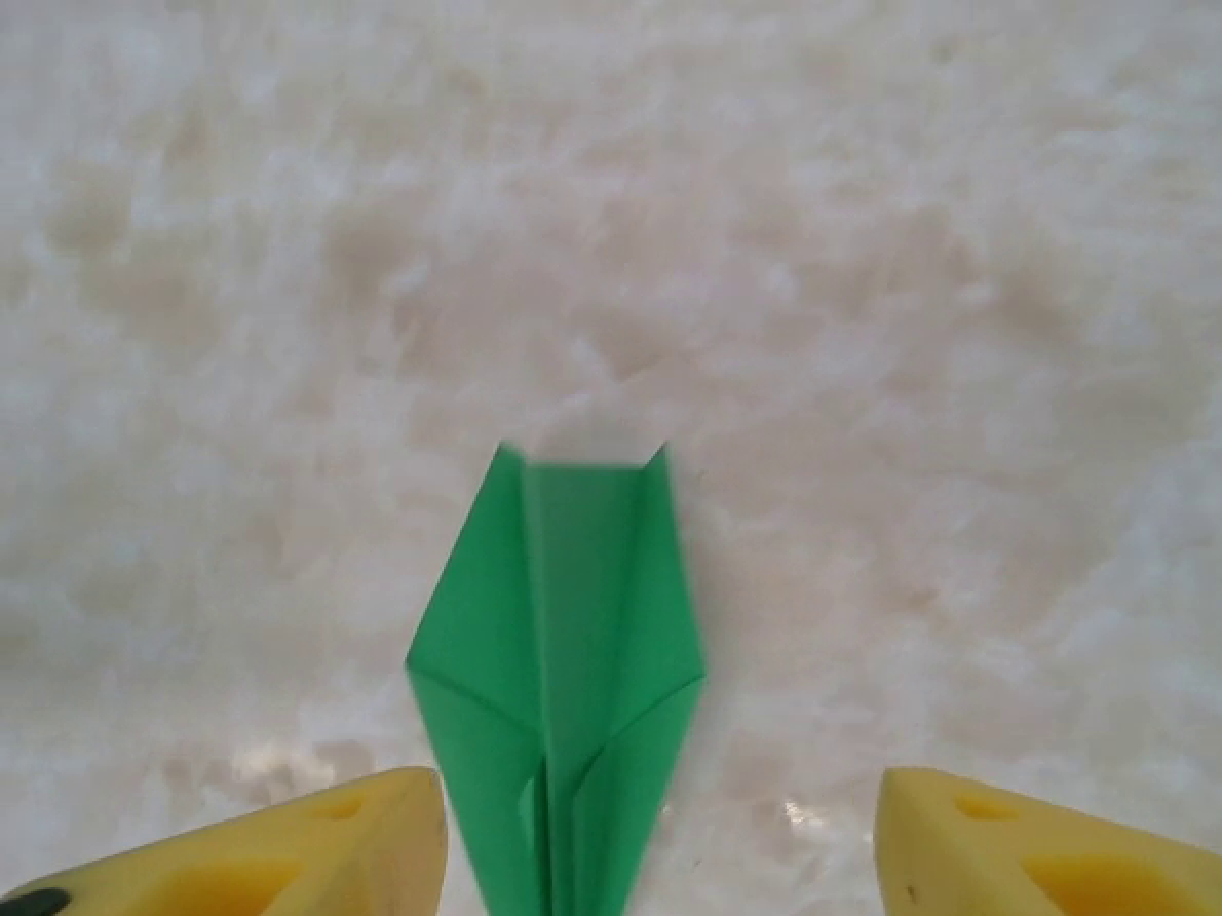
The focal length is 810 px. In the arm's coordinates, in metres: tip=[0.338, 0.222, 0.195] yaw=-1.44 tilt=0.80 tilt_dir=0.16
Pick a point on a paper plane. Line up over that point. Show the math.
Paper plane: at (559, 678)
Going straight down, the gripper lands at: (677, 798)
Gap right in the picture ≈ -0.041 m
Gap up in the picture ≈ 0.041 m
Picture right, in the arm's axes = (cos(yaw), sin(yaw)) = (cos(-1.44), sin(-1.44)) = (0.130, -0.991)
Picture up, in the arm's axes = (-sin(yaw), cos(yaw)) = (0.991, 0.130)
Move = gap right × picture right + gap up × picture up = -0.041 × (0.130, -0.991) + 0.041 × (0.991, 0.130) = (0.035, 0.046) m
Target = tip + move = (0.338, 0.222) + (0.035, 0.046) = (0.373, 0.268) m
Distance to move = √(0.035² + 0.046²) = 0.058 m
Lined up before the move (within 0.02 m)? 0.058 ≥ 0.02, so no
